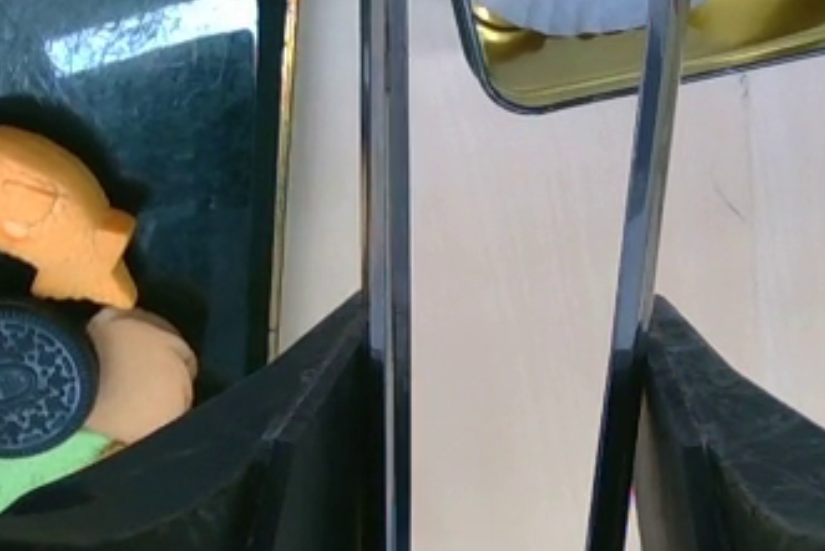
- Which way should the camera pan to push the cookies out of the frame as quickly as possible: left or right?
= right
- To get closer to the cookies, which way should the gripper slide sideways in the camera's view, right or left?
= left
